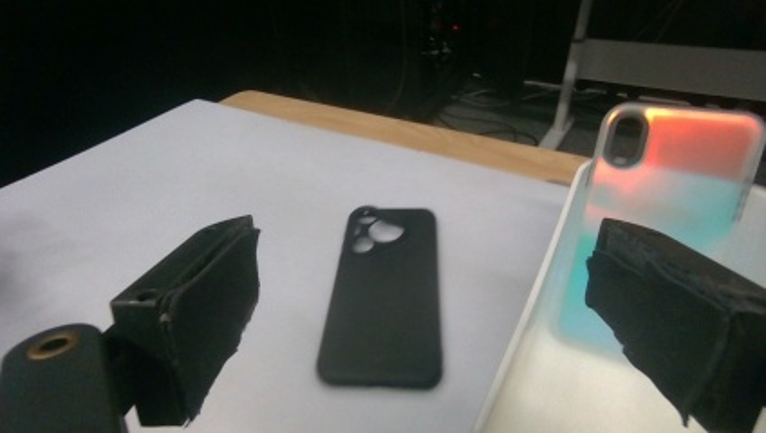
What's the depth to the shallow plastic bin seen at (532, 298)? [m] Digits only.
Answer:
0.163
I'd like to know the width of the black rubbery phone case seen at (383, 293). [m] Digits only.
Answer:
0.074
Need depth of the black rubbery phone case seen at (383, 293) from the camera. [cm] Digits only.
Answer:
27.9
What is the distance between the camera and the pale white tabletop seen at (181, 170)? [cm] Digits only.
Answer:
45.4
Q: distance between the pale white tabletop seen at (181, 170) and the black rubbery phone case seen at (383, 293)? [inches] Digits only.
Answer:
12.2
